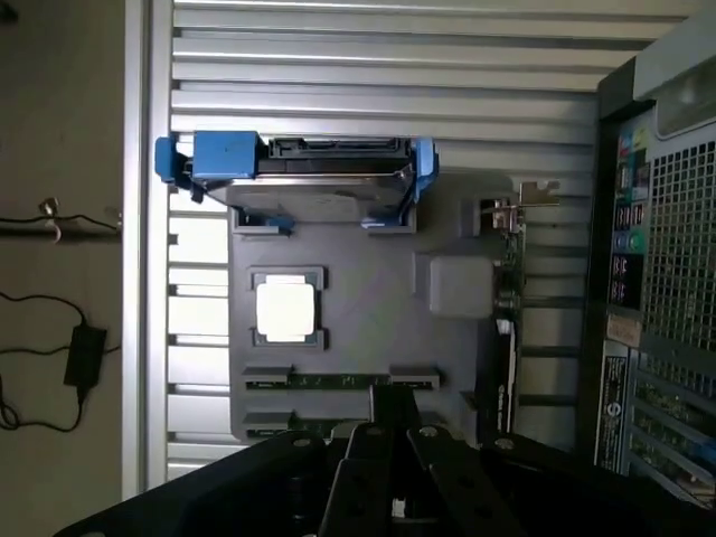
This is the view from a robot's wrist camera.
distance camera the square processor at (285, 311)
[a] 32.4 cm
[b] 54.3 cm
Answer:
a
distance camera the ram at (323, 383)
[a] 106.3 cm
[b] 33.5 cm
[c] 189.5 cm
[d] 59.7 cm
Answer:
b
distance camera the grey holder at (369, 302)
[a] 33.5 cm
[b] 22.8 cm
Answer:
a
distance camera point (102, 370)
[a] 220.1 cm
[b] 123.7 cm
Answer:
b
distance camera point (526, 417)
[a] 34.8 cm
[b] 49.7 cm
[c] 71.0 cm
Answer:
a
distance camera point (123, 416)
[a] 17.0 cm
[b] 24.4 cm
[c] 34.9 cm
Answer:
c
